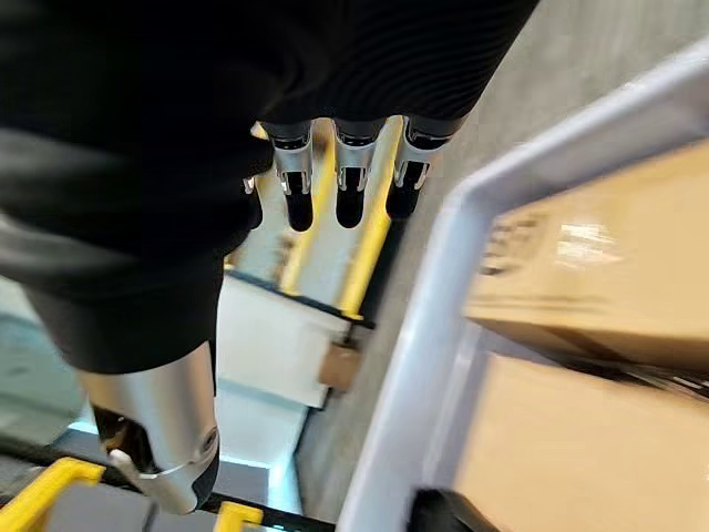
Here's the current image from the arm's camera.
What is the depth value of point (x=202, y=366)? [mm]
76 mm

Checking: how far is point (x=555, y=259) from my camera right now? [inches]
8 in

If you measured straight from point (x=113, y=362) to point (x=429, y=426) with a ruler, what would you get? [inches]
11 in

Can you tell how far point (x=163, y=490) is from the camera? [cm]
9 cm

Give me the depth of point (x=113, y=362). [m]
0.06 m

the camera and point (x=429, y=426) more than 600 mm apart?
Nope

